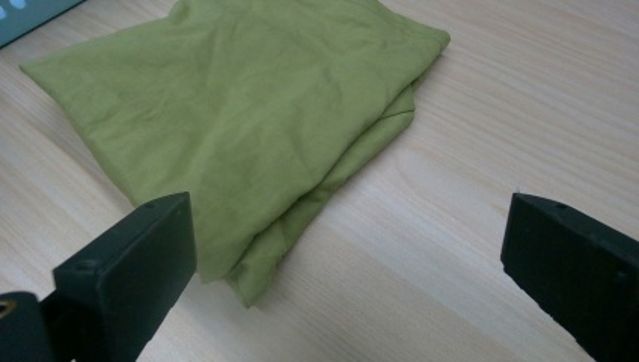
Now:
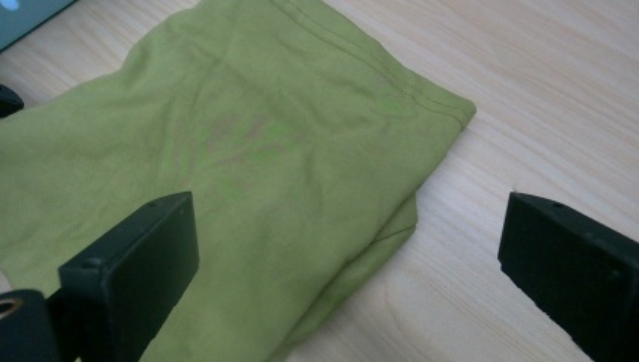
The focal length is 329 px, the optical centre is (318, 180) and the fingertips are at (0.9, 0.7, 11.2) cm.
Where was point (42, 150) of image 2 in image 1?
[116, 60]
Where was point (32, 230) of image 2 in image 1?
[113, 111]
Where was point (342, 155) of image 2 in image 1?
[352, 66]
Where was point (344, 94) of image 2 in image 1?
[348, 28]
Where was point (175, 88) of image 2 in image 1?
[217, 22]
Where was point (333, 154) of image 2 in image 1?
[344, 67]
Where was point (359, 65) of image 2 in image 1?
[358, 8]
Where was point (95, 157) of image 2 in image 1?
[158, 67]
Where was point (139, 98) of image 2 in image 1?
[189, 28]
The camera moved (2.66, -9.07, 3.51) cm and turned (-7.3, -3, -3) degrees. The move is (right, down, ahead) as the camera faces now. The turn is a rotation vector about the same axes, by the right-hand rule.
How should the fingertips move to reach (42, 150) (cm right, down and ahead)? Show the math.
Match in image 1: (116, 60)
Lens distortion: small
Without the rotation = (116, 60) rotated by (7.3, 3, 3) degrees = (136, 4)
Parallax in y = 4 − 150 = -146 px
Pixels from centre = 4 − 180 = -176 px
Depth = (focal length × move down − pixels from centre × move ahead) / parallax = (329 × (-9.07) − (-176) × 3.51) / (-146) = (-2984.03 − (-617.76)) / (-146) = -2366.27 / (-146) = 16.2 cm
Right of the camera ≈ -13.8 cm
Down from the camera ≈ -1.5 cm
From the fingertips = (right, down, depth) − fingertips = (-13.8, -1.5, 16.2) − (0.9, 0.7, 11.2) = (-14.7, -2.2, 5.0) cm
Would the fingertips close on that exact spot? no
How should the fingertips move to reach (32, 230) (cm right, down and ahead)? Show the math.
Match in image 1: (113, 111)
Lens distortion: small
Without the rotation = (113, 111) rotated by (7.3, 3, 3) degrees = (134, 58)
Parallax in y = 58 − 230 = -172 px
Pixels from centre = 58 − 180 = -122 px
Depth = (focal length × move down − pixels from centre × move ahead) / parallax = (329 × (-9.07) − (-122) × 3.51) / (-172) = (-2984.03 − (-428.22)) / (-172) = -2555.81 / (-172) = 14.9 cm
Right of the camera = (x − centre x) × depth / focal length = (32 − 318) × 14.9 / 329 = -13.0 cm
Down from the camera = (y − centre y) × depth / focal length = (230 − 180) × 14.9 / 329 = 2.3 cm
From the fingertips = (right, down, depth) − fingertips = (-13.0, 2.3, 14.9) − (0.9, 0.7, 11.2) = (-13.9, 1.6, 3.7) cm
Would the fingertips close on that exact spot? no
